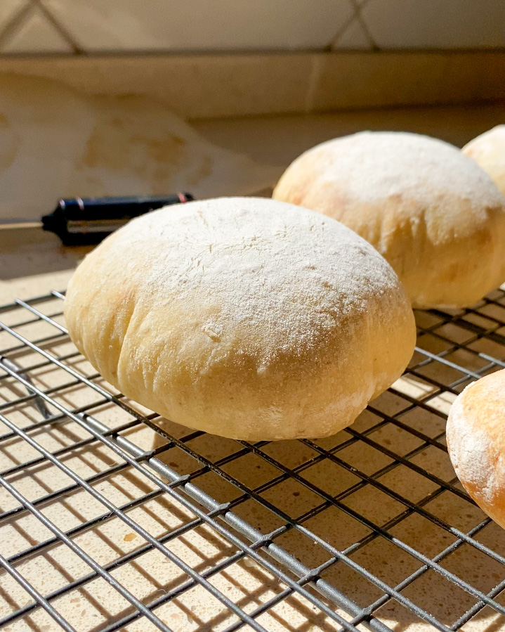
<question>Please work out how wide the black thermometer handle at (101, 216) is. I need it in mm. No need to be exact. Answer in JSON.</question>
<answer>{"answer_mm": 20}</answer>
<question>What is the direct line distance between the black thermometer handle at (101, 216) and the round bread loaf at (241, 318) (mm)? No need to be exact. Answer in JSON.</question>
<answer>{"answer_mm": 176}</answer>
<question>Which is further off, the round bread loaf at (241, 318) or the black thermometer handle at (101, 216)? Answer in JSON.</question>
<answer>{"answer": "black thermometer handle"}</answer>
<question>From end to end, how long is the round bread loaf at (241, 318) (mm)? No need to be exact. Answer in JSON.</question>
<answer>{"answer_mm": 129}</answer>
